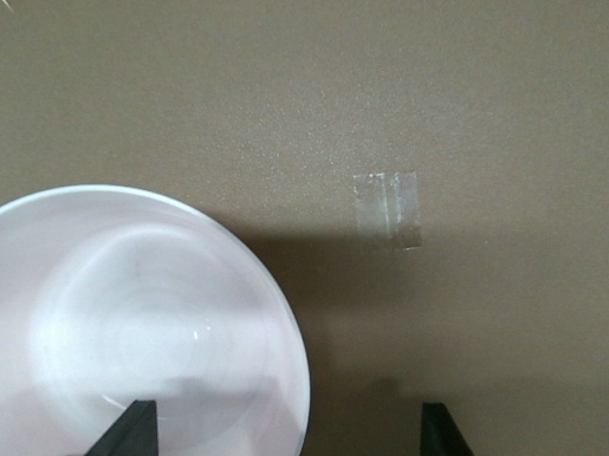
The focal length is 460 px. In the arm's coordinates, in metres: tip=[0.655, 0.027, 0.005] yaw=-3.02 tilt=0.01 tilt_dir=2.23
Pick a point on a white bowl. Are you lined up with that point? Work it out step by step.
White bowl: at (88, 299)
Going straight down, the gripper lands at: (290, 412)
Error right in the picture ≈ -0.075 m
Error up in the picture ≈ 0.040 m
Picture right, in the arm's axes = (cos(yaw), sin(yaw)) = (cos(-3.02), sin(-3.02)) = (-0.993, -0.121)
Picture up, in the arm's axes = (-sin(yaw), cos(yaw)) = (0.121, -0.993)
Move = error right * picture right + error up * picture up = -0.075 * (-0.993, -0.121) + 0.040 * (0.121, -0.993) = (0.079, -0.031) m
Goal = tip + move = (0.655, 0.027) + (0.079, -0.031) = (0.734, -0.004) m
Distance to move = sqrt(0.079^2 + (-0.031)^2) = 0.085 m
Lined up (within 0.02 m)? 0.085 >= 0.02, so no
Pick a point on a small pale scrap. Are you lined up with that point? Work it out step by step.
Small pale scrap: at (388, 213)
Going straight down, the gripper lands at: (290, 412)
Error right in the picture ≈ 0.038 m
Error up in the picture ≈ 0.070 m
Picture right, in the arm's axes = (cos(yaw), sin(yaw)) = (cos(-3.02), sin(-3.02)) = (-0.993, -0.121)
Picture up, in the arm's axes = (-sin(yaw), cos(yaw)) = (0.121, -0.993)
Move = error right * picture right + error up * picture up = 0.038 * (-0.993, -0.121) + 0.070 * (0.121, -0.993) = (-0.029, -0.074) m
Goal = tip + move = (0.655, 0.027) + (-0.029, -0.074) = (0.626, -0.047) m
Distance to move = sqrt((-0.029)^2 + (-0.074)^2) = 0.079 m
Lined up (within 0.02 m)? 0.079 >= 0.02, so no
